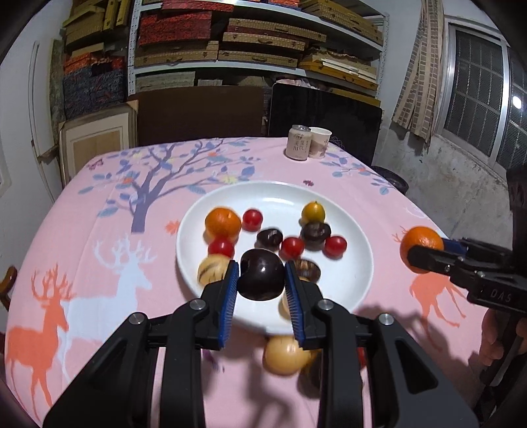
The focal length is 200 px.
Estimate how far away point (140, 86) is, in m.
0.94
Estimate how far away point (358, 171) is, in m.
0.53
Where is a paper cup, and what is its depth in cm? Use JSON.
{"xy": [320, 143], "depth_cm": 54.1}
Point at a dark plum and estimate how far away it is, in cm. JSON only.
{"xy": [262, 279], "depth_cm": 10.6}
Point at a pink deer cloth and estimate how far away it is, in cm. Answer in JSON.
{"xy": [108, 263], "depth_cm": 21.3}
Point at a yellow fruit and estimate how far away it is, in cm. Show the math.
Position in the image: (313, 212)
Opposite edges: (301, 213), (325, 211)
Span in the image = √((325 − 301)² + (213 − 211)²) = 24 px
Real span ≈ 3.7 cm
Depth = focal length × real span / span in the image = 200 × 3.7 / 24 = 30.8 cm
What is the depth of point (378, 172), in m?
1.41
